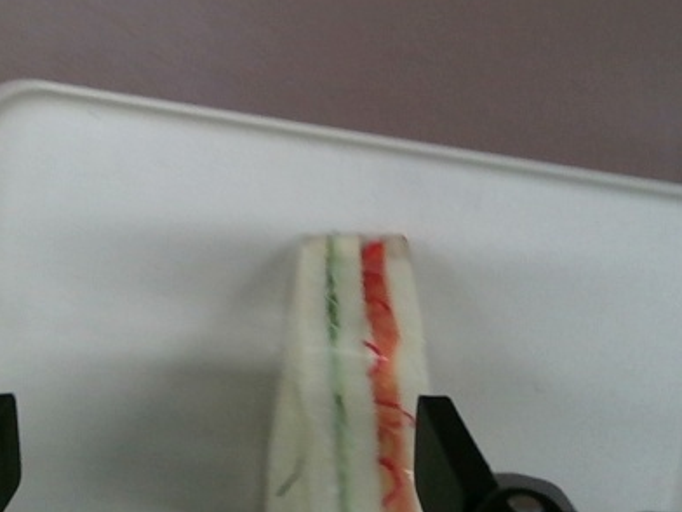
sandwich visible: yes
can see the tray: yes
